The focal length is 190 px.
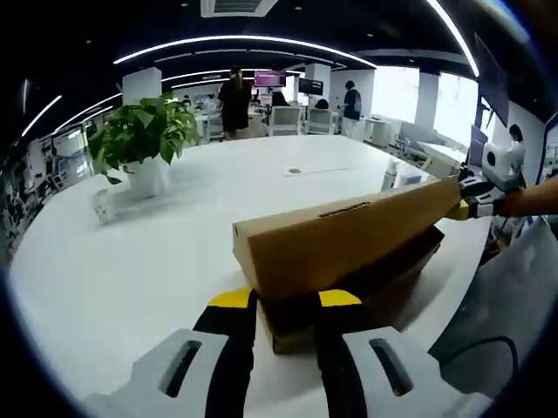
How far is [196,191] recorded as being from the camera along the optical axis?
1.605 ft

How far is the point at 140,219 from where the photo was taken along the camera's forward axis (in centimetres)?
36.3

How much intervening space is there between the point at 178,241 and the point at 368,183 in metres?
0.570

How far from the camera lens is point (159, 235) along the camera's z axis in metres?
0.325

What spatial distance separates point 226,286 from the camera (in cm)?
24.8

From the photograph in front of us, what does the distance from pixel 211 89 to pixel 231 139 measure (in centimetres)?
420.9

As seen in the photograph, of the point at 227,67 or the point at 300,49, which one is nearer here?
the point at 300,49

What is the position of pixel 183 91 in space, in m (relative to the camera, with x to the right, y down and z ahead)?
(-3.530, -3.970, 4.684)

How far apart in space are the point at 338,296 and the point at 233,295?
0.060 m

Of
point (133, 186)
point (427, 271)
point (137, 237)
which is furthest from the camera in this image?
point (133, 186)

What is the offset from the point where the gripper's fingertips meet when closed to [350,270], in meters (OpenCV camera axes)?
(0.042, -0.011, -0.019)

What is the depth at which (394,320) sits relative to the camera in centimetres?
19.4

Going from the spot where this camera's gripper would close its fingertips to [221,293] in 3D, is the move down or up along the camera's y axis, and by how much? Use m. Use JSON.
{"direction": "down", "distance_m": 0.075}

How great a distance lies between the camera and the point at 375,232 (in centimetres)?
11.0

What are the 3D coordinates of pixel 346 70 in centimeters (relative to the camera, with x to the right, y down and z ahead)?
(219.7, -500.3, 508.0)

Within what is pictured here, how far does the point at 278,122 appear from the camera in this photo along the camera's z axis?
97.53 inches

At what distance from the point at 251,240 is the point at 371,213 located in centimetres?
7.4

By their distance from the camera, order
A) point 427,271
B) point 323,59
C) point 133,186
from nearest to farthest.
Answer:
point 427,271 → point 133,186 → point 323,59

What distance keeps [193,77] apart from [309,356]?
23.192ft

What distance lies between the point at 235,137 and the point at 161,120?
259.4 centimetres

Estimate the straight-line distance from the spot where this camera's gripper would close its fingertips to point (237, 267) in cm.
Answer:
17.8

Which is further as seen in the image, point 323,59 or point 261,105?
point 323,59

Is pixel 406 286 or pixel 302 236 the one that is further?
pixel 406 286

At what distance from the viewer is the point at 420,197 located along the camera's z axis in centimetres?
13.1

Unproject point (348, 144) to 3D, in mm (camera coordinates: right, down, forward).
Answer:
(380, -387, 1039)

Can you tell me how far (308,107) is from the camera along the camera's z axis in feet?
10.270

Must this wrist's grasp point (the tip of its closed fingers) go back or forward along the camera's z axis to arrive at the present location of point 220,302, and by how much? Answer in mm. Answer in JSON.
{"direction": "back", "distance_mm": 37}
